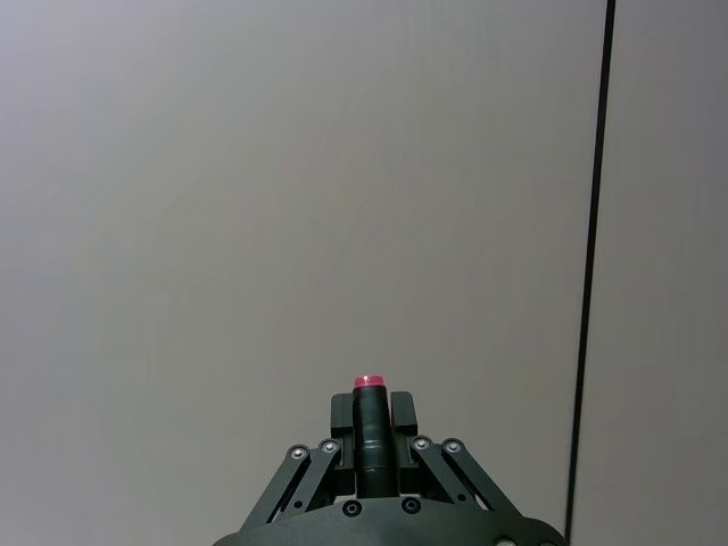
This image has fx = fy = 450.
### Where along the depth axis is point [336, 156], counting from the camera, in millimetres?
301 mm.

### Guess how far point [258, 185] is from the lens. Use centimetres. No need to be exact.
33 cm.

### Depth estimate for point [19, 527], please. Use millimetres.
478 mm.

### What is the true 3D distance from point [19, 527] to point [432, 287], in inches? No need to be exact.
21 in.

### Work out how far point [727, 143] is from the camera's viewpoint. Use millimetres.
222 mm.

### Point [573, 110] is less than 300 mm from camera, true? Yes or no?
Yes.

